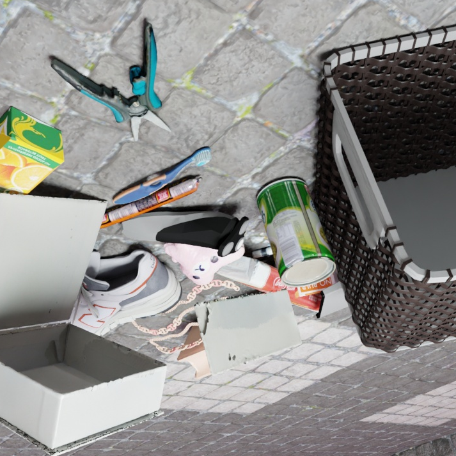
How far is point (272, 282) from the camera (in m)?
0.87
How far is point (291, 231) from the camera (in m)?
0.68
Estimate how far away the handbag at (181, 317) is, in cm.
94.2
